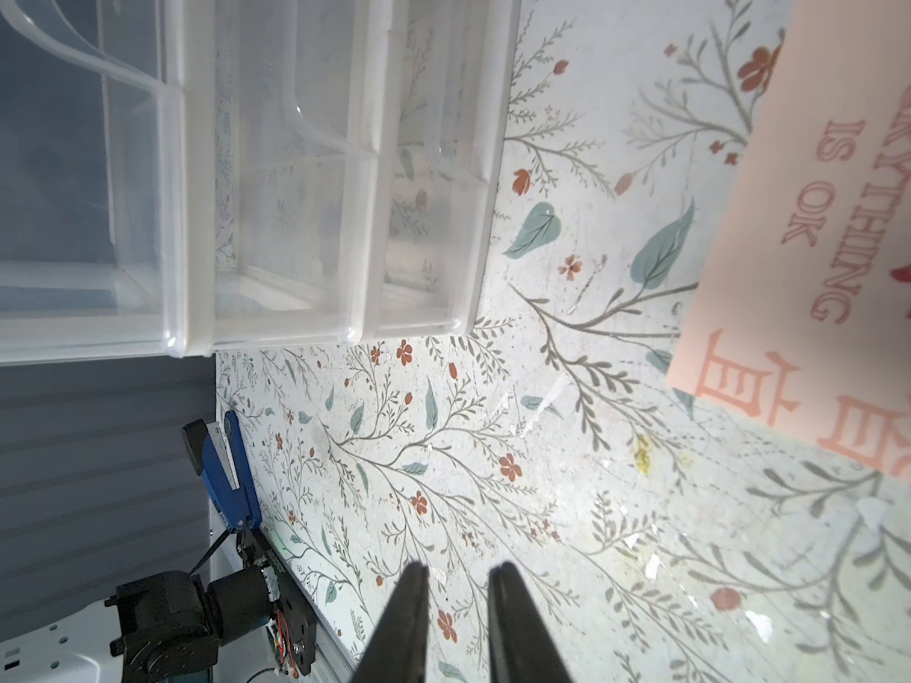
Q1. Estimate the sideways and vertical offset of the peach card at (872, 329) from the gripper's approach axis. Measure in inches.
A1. Move 4.7 in right and 1.6 in up.

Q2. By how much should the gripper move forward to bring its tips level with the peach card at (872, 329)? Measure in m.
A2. 0.047 m forward.

